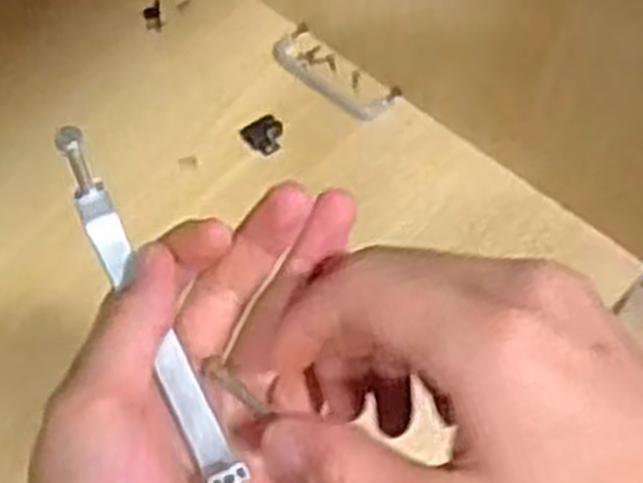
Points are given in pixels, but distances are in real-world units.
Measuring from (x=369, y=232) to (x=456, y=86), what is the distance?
118 mm

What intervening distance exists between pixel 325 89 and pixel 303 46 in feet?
0.15

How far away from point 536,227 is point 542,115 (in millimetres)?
87

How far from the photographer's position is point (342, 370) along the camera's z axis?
1.027 feet

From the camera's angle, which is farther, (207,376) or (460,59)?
(460,59)

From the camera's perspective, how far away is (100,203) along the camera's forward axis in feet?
1.07

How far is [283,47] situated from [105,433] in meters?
0.58

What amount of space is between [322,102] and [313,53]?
0.175 feet

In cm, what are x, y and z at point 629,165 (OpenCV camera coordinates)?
(19.5, -4.9, 69.1)

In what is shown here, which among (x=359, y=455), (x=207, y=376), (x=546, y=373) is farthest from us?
(x=207, y=376)

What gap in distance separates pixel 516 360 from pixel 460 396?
17 millimetres

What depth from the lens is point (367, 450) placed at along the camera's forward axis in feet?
0.91

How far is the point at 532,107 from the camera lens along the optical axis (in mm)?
709

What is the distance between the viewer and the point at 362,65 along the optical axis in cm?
81.9

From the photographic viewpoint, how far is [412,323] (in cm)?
26.2

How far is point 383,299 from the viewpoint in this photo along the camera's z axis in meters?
0.27

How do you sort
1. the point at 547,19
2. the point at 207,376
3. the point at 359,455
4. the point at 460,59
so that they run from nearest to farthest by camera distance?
the point at 359,455
the point at 207,376
the point at 547,19
the point at 460,59

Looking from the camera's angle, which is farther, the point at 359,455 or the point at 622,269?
the point at 622,269

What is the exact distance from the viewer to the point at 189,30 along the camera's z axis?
0.83 metres

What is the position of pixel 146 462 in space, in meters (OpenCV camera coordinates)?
(-0.046, 0.058, 0.282)

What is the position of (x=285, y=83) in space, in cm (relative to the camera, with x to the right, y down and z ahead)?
(-2.8, -11.9, 80.6)

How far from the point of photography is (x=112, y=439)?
27.9 centimetres

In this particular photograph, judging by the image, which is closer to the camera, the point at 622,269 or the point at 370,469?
the point at 370,469
